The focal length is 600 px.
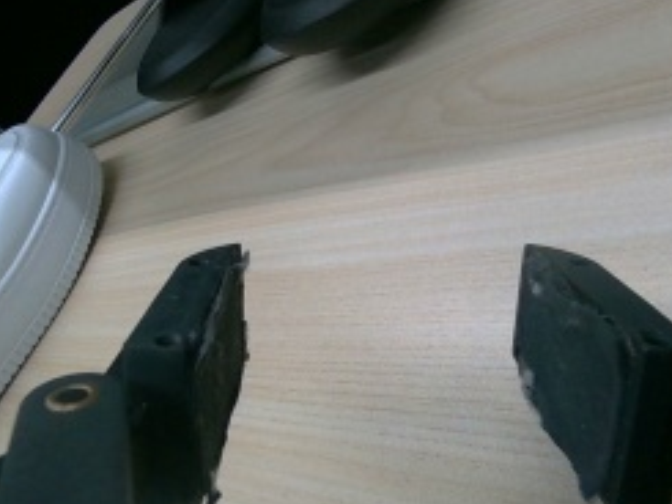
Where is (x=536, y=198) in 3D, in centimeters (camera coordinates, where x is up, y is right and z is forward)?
(1.4, 5.1, 15.2)

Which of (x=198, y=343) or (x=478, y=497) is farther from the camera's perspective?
(x=478, y=497)

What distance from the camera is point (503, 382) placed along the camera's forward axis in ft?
0.42

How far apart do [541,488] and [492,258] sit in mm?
57

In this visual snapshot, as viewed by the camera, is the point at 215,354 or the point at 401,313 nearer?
the point at 215,354

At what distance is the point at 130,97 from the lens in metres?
0.40

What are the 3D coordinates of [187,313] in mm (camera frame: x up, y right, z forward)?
(-8, -20, 81)

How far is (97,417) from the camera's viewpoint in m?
0.07

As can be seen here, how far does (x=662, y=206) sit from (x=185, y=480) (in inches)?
4.42

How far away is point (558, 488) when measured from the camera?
10.9cm

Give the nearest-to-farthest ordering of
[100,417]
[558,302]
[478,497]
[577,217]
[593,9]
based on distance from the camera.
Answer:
[100,417], [558,302], [478,497], [577,217], [593,9]

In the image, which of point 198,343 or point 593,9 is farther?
point 593,9

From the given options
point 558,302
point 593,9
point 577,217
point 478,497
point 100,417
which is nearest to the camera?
point 100,417

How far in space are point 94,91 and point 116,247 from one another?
261 mm

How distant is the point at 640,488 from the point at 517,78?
140 mm

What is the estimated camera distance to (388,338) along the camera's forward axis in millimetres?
155

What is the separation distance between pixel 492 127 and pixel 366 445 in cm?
9.9

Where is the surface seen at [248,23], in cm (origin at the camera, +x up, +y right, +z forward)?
(11.2, -4.3, 28.9)

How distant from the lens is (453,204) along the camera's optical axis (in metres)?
0.17

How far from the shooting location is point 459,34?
0.22m

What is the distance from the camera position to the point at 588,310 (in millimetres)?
77

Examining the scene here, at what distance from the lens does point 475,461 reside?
12.2 cm

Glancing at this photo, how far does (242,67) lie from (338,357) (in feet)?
0.65
